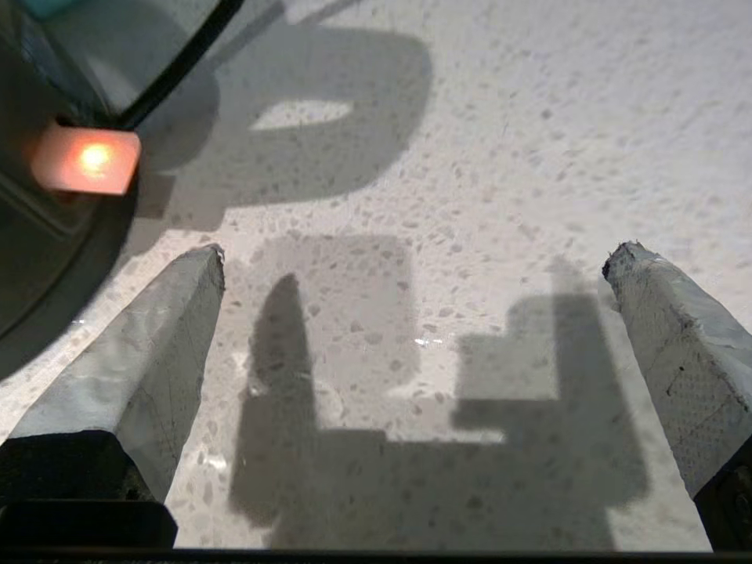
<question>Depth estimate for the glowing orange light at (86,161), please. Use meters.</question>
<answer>About 0.132 m</answer>
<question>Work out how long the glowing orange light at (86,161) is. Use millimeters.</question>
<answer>About 26 mm</answer>
